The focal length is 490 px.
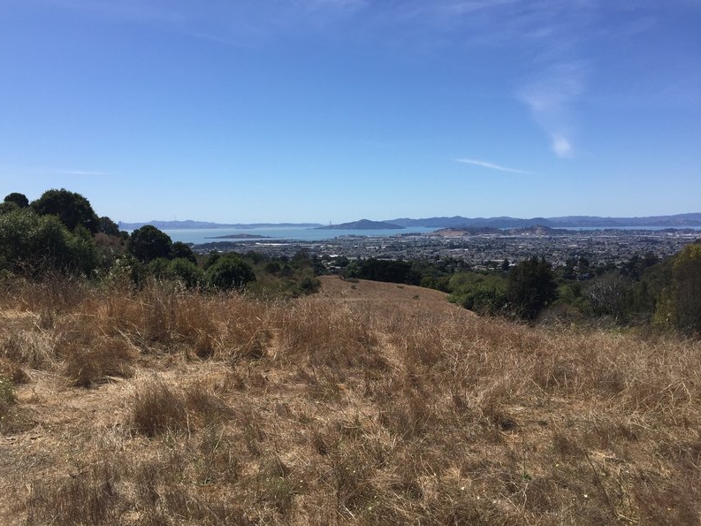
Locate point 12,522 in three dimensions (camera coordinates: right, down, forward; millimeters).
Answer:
(-1684, 1292, 2429)

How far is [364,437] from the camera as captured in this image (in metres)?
3.40

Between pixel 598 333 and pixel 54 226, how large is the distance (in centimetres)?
1690

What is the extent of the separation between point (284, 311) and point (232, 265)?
1639 cm

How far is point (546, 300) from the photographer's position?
2698 cm

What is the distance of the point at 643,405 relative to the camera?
4138mm

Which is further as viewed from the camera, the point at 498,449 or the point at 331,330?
the point at 331,330

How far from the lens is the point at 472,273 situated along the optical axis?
42.3 meters

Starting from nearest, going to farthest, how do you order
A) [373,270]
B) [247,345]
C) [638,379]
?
[638,379] < [247,345] < [373,270]

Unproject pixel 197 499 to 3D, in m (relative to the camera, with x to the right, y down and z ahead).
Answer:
(-0.82, 1.27, 2.62)

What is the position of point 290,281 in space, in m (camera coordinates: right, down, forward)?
(-2.19, 0.68, 17.77)

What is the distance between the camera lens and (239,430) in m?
3.53

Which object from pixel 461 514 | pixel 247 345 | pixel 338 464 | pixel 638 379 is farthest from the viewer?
pixel 247 345

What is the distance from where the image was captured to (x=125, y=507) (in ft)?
8.44

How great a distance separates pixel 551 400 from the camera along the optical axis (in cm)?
437

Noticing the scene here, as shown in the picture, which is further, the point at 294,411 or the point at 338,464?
the point at 294,411

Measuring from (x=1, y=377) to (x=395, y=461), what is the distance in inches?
138

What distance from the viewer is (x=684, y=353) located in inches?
217

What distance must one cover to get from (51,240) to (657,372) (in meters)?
17.1

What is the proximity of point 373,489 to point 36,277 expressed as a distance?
7.04m

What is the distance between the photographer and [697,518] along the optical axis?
2492 millimetres

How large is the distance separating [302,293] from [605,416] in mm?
6310

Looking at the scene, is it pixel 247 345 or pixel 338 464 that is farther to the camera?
pixel 247 345
